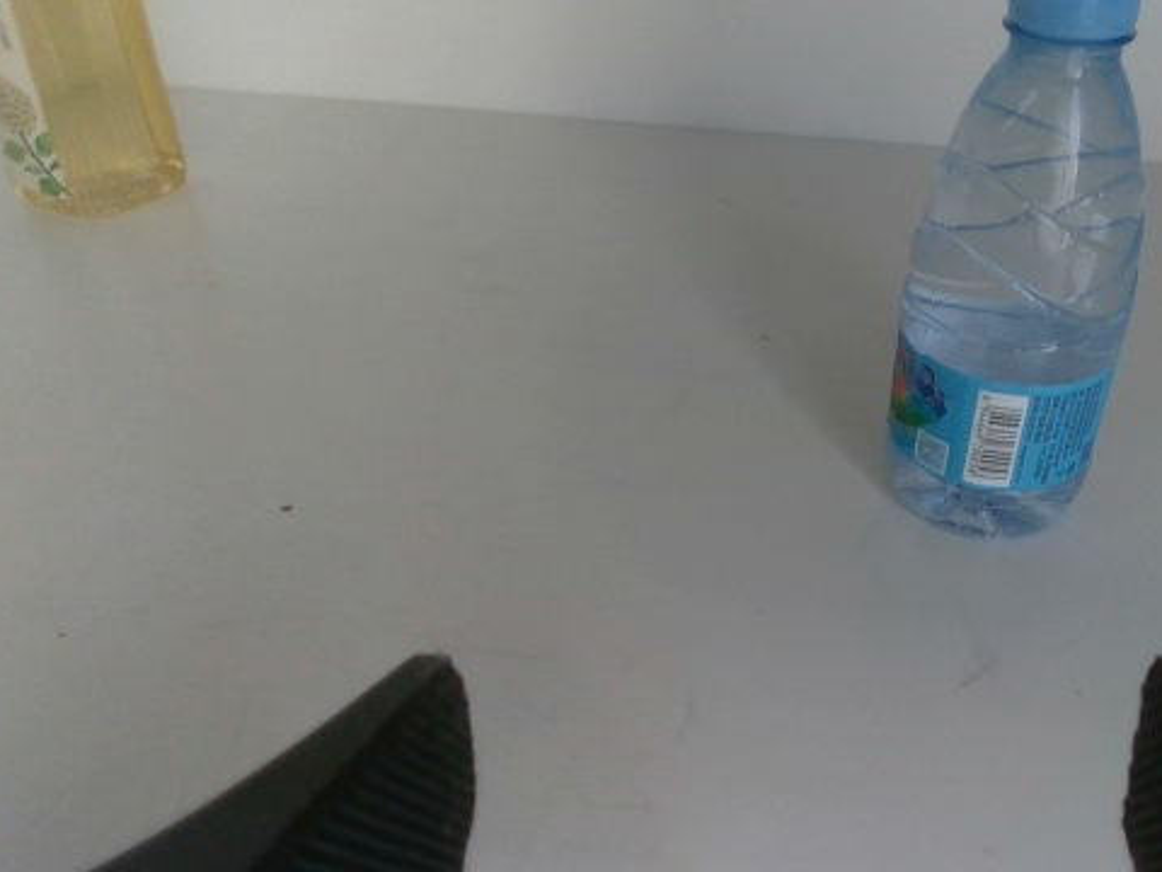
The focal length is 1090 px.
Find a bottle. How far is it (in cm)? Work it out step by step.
Location: (1022, 279)
Edges: (913, 241), (1136, 284)
Span in pixels = √((1136 - 913)² + (284 - 241)²) = 227 px
True span ≈ 6.1 cm
Depth = focal length × true span / span in pixels = 1090 × 6.1 / 227 = 29.3 cm
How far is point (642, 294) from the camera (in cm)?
46.9
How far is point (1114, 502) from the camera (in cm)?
36.3
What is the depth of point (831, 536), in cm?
34.4
